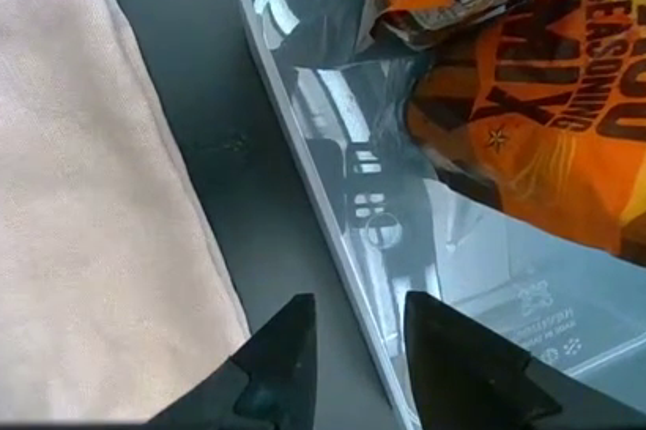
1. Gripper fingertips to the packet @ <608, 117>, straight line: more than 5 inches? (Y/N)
N
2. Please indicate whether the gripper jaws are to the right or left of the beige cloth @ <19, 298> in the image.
Right
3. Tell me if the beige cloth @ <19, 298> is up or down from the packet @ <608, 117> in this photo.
Down
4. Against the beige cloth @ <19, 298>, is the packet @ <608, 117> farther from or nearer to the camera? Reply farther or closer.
Closer
